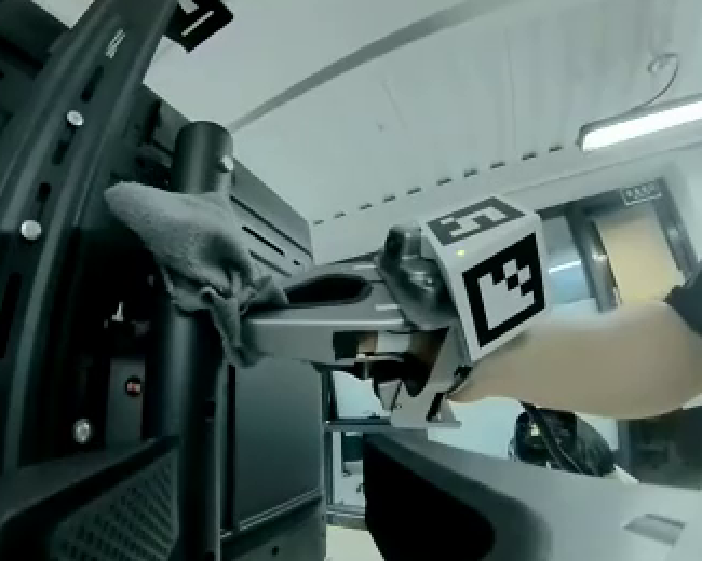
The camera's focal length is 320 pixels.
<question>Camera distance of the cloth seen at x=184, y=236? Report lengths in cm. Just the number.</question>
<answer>15.9</answer>
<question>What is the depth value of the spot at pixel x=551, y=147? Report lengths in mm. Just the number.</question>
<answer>2561</answer>
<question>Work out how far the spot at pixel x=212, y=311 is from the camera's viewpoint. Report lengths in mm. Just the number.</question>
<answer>180</answer>
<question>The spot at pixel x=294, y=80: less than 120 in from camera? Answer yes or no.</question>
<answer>Yes</answer>
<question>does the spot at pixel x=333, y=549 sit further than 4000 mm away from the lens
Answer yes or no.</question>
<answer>No</answer>
